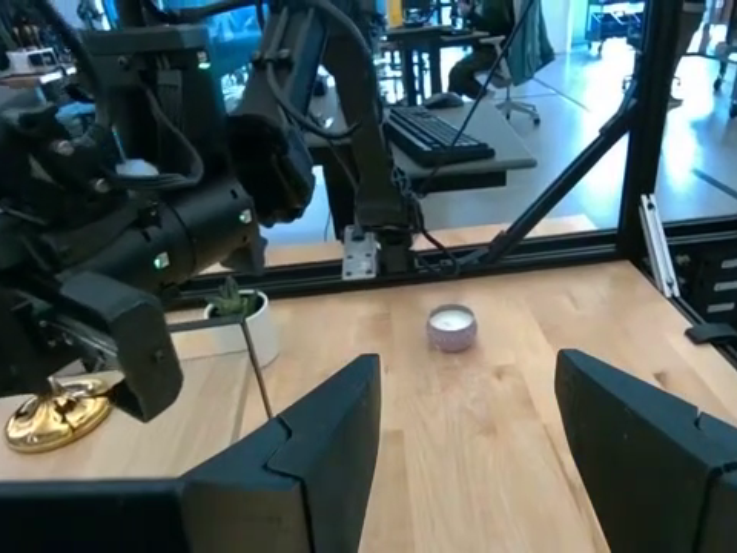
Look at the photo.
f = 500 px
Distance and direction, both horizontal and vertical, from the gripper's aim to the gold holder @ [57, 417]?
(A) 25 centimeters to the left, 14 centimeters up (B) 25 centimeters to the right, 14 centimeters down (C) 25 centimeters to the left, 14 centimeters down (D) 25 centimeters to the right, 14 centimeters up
(C) 25 centimeters to the left, 14 centimeters down
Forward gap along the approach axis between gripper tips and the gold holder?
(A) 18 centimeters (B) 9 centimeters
(A) 18 centimeters
